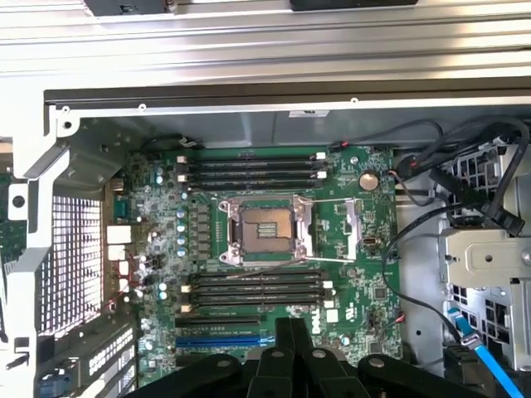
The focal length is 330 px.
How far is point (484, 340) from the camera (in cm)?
30.7
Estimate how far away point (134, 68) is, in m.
0.386
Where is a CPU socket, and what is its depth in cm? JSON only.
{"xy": [268, 227], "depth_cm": 35.7}
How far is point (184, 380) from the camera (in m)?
0.091
